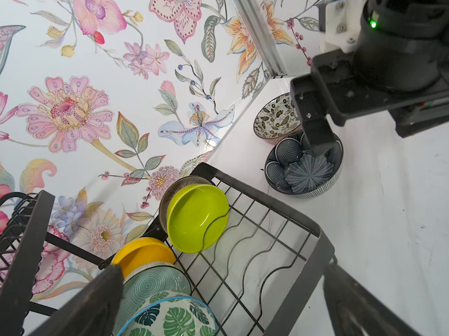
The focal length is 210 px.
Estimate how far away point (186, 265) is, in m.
0.361
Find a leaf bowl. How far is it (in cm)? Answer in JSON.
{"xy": [175, 321], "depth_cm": 29.0}
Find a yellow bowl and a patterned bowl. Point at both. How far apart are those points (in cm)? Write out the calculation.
Yellow bowl: pixel (198, 206), depth ≈ 37.7 cm
Patterned bowl: pixel (276, 121), depth ≈ 45.5 cm
Offset across the image ≈ 22.5 cm
Depth offset = 45.5 − 37.7 = 7.8 cm
Total distance = √(offset across the image² + depth offset²) = √(22.5² + 7.8²) = 23.8 cm
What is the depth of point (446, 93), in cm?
13.2
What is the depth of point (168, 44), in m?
0.500
